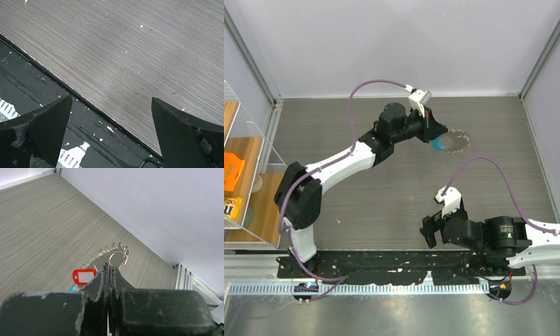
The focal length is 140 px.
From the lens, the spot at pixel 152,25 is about 11.5 in away.
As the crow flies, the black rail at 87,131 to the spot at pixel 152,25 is 10.0 in.
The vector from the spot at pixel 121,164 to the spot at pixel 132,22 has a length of 11.3 in.
